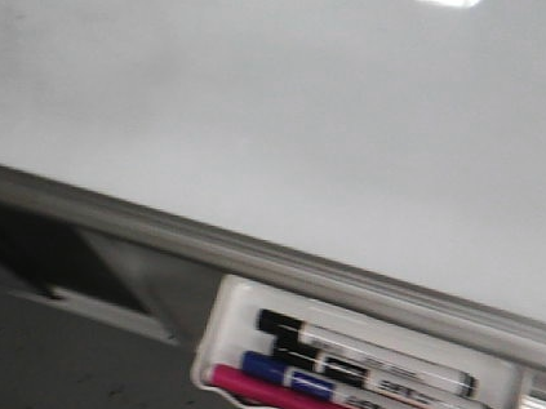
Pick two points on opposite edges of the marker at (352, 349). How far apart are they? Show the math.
Actual span ≈ 14.4 cm
Opposite edges: (258, 319), (474, 388)
Span in pixels = sqrt((474 - 258)^2 + (388 - 319)^2) = 227 px
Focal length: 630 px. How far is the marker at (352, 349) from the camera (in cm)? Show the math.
Depth = focal length * actual span / span in pixels = 630 * 14.4 / 227 = 40.0 cm
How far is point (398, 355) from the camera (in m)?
0.403
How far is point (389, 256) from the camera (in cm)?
25.4
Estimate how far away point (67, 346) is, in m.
1.178
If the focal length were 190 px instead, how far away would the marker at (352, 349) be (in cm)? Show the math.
Depth = focal length * actual span / span in pixels = 190 * 14.4 / 227 = 12.1 cm
